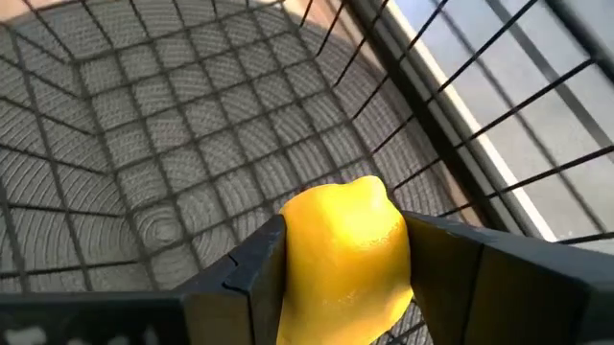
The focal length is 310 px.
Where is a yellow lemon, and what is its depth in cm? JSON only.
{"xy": [348, 293], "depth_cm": 8.7}
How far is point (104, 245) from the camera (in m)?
0.179
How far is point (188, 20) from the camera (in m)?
0.232
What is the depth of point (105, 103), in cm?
20.5
